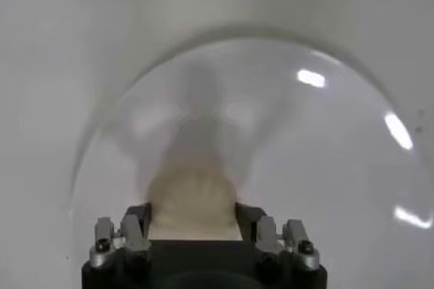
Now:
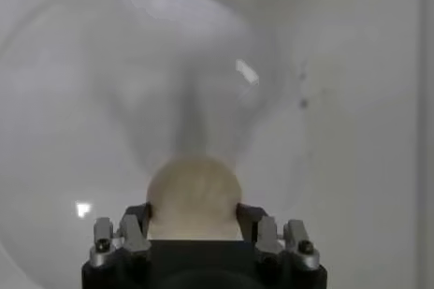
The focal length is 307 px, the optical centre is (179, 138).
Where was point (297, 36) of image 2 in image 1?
[413, 91]
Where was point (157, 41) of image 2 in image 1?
[260, 106]
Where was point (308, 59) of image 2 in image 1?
[425, 116]
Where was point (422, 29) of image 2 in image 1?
out of view
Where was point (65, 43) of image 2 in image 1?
[163, 112]
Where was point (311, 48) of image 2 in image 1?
[430, 103]
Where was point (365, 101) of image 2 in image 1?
out of view
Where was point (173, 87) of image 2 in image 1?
[276, 153]
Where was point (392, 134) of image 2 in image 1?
out of view
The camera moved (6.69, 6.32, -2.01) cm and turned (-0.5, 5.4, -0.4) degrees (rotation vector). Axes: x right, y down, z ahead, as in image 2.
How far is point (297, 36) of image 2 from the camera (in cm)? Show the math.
Same point in image 1: (413, 91)
Lens distortion: small
With the camera's turn undone = (413, 91) rotated by (0.5, -5.4, 0.4) degrees = (371, 93)
Shift in x = 371 - 297 = 74 px
Pixels from centre = 371 - 179 = 192 px
Depth = (focal length * move right - pixels from centre * move ahead) / shift = (307 * 6.69 - 192 * (-2.01)) / 74 = (2053.83 - (-385.92)) / 74 = 2439.75 / 74 = 33.0 cm
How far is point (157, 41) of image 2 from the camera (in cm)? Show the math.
Same point in image 1: (260, 106)
Lens distortion: small
With the camera's turn undone = (260, 106) rotated by (0.5, -5.4, 0.4) degrees = (230, 104)
Shift in x = 230 - 157 = 73 px
Pixels from centre = 230 - 179 = 51 px
Depth = (focal length * move right - pixels from centre * move ahead) / shift = (307 * 6.69 - 51 * (-2.01)) / 73 = (2053.83 - (-102.51)) / 73 = 2156.34 / 73 = 29.5 cm
